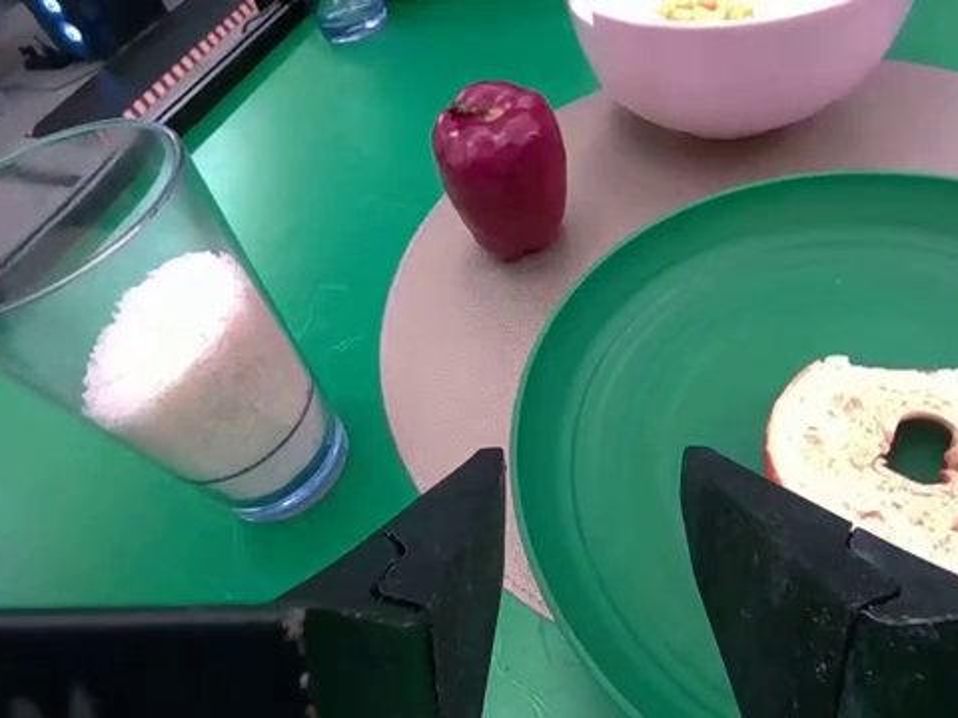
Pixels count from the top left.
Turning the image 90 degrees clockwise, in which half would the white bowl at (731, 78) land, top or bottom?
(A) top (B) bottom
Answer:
(B)
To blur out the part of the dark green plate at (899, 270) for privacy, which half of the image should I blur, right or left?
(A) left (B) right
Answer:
(B)
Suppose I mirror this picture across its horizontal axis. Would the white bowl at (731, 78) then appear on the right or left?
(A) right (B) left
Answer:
(A)
